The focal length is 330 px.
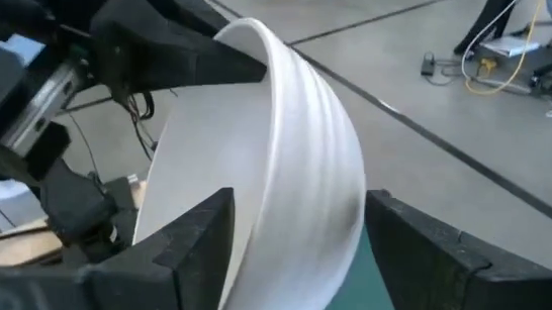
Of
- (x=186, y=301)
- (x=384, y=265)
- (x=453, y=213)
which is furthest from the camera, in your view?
(x=453, y=213)

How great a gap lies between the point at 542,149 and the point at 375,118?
3.145ft

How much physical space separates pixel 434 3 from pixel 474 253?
4712mm

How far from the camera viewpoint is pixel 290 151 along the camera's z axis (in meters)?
0.092

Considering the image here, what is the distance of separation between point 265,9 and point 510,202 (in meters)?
3.361

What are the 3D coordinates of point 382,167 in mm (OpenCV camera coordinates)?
(602, 68, 1860)

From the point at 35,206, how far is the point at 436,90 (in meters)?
2.538

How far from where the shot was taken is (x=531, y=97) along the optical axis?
92.22 inches

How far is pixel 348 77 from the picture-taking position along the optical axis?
2.647 metres

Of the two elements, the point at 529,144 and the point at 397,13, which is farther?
the point at 397,13

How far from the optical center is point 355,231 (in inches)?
4.57

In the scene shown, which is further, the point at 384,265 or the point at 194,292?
the point at 384,265

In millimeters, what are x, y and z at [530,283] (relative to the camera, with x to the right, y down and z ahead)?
(36, 18, 47)

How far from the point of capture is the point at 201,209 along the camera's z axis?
0.088 metres

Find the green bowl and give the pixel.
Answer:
[368,277]

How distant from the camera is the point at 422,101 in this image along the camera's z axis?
7.729 feet

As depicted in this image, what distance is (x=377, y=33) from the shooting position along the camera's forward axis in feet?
10.816

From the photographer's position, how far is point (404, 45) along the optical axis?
3070 millimetres
